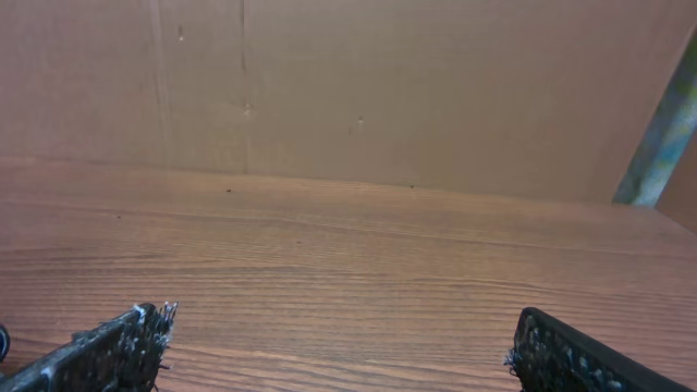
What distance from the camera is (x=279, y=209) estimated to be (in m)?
0.524

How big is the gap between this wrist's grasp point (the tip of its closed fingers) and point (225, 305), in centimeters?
28.6

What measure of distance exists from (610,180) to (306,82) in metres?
0.560

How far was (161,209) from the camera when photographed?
1.641 feet

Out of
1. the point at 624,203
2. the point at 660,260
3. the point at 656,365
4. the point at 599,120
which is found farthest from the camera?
the point at 624,203

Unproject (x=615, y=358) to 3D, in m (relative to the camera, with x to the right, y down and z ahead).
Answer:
(0.051, 0.031, 0.066)

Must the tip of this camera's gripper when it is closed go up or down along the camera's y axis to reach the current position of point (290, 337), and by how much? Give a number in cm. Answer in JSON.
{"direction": "down", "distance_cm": 9.3}

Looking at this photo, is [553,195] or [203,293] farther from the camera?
[553,195]

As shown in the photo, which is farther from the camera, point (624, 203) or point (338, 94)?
point (624, 203)

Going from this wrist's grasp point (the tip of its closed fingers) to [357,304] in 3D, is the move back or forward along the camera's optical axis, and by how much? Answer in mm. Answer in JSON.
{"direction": "forward", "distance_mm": 264}

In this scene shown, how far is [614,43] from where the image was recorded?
535 mm

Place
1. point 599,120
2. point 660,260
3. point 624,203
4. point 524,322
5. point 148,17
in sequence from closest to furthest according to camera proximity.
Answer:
1. point 524,322
2. point 660,260
3. point 148,17
4. point 599,120
5. point 624,203

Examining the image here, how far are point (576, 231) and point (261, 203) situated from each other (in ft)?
1.568

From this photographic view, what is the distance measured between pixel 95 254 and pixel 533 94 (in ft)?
2.152

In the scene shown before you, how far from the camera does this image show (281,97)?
583 millimetres

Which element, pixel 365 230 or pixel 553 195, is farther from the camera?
pixel 553 195

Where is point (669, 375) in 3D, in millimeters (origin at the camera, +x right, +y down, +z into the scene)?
(284, 159, 309)

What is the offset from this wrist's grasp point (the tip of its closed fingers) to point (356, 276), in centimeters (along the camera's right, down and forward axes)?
(1.3, 5.8, 30.6)

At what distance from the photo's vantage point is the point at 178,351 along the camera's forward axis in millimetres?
294

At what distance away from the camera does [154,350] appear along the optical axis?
9.1 centimetres

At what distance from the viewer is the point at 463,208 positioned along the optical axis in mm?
571

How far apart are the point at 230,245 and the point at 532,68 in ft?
1.711

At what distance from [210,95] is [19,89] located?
1.068 ft

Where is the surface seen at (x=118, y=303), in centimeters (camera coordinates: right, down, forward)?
(-21.8, 10.5, 33.6)

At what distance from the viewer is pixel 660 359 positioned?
0.323 m

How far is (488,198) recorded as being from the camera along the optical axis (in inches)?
24.13

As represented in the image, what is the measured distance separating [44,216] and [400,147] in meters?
0.528
